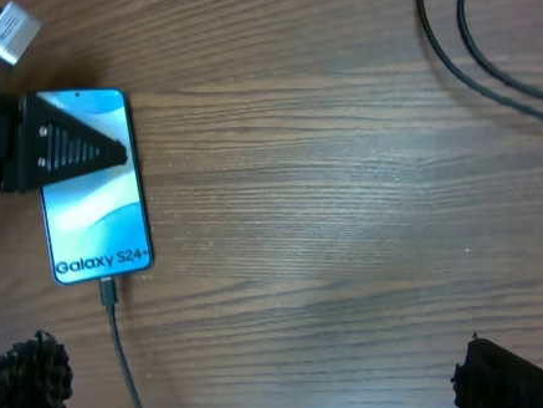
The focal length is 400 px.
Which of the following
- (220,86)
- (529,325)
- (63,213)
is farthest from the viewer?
(220,86)

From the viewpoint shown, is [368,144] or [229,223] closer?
[368,144]

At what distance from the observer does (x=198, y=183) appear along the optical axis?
34.2 centimetres

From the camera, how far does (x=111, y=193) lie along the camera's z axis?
0.331m

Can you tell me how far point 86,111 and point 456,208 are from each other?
0.985ft

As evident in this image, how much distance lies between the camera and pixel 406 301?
0.301m

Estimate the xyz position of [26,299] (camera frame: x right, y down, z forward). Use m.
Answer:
(-0.230, 0.089, 0.374)

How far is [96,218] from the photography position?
326 mm

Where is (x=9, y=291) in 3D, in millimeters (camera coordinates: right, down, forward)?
(-250, 83, 378)

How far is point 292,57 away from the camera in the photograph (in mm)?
330

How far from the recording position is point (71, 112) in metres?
0.323

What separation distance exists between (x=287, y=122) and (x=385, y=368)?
0.205 meters

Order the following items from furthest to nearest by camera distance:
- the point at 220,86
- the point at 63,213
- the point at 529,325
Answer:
1. the point at 220,86
2. the point at 63,213
3. the point at 529,325

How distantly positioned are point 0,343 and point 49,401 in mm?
371

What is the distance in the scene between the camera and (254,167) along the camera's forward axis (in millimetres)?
332

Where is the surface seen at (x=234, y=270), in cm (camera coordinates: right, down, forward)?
(-3.1, 5.5, 33.1)

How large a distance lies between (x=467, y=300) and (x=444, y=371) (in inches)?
2.16

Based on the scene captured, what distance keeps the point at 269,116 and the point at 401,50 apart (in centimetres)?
11.4

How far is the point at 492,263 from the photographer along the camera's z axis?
290 millimetres

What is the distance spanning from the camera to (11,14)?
0.914 feet

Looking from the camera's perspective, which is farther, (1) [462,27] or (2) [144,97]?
(2) [144,97]

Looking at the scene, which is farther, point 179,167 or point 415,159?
point 179,167

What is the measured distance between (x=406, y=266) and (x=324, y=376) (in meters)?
0.106
